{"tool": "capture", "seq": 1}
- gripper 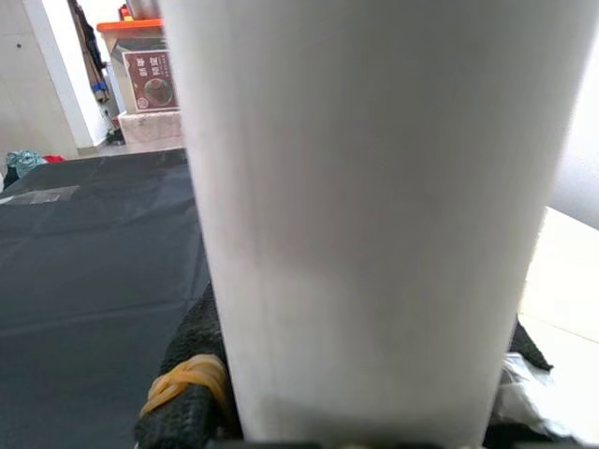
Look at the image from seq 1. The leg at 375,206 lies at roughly 0.047 m from the camera.
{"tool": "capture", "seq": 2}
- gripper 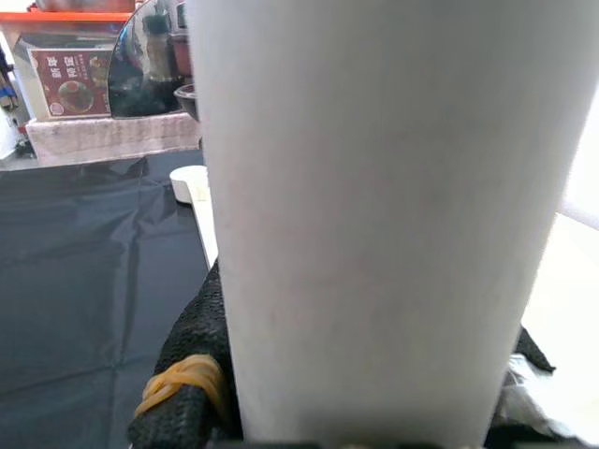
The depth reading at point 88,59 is 1.010 m.
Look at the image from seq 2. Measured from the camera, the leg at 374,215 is 0.048 m away.
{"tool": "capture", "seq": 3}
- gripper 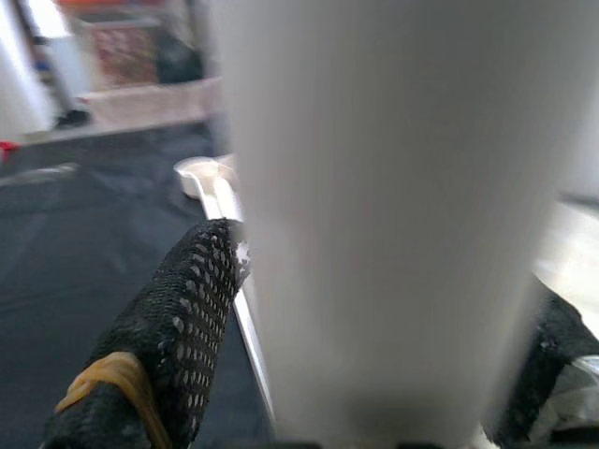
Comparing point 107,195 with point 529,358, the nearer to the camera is point 529,358.
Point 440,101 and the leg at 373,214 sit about 0.018 m from each other.
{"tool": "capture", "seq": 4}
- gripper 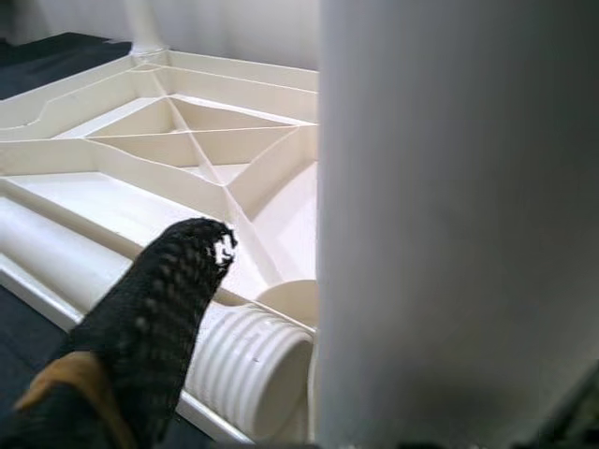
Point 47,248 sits 0.219 m from the camera.
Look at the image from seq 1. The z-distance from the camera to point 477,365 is 0.061 m.
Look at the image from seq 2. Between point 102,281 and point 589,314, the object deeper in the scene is point 102,281.
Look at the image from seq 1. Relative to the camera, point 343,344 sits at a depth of 0.057 m.
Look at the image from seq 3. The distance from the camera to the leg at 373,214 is 0.056 m.
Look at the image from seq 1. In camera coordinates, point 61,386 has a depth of 0.285 m.
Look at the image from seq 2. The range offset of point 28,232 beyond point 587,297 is 0.147 m.
